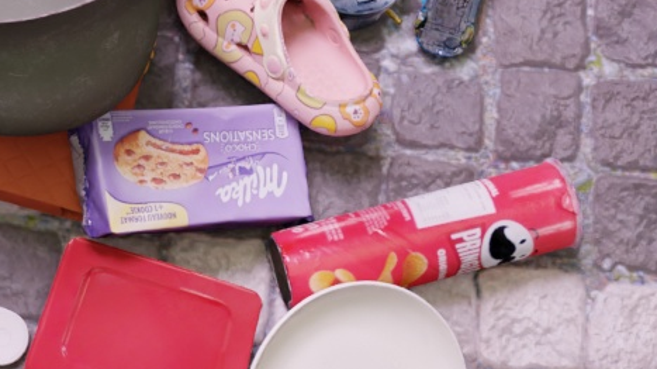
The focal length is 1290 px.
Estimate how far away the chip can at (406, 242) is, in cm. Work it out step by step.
Edges: (276, 277), (577, 198)
Physical span across the view ~ 24.0 cm
Apparent span = sqrt((577 - 276)**2 + (277 - 198)**2) = 311 px
Depth = focal length * physical span / apparent span = 1290 * 24.0 / 311 = 99.5 cm
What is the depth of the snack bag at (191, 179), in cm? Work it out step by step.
Edges: (75, 177), (305, 160)
Physical span across the view ~ 17.6 cm
Apparent span = sqrt((305 - 75)**2 + (177 - 160)**2) = 231 px
Depth = focal length * physical span / apparent span = 1290 * 17.6 / 231 = 98.3 cm
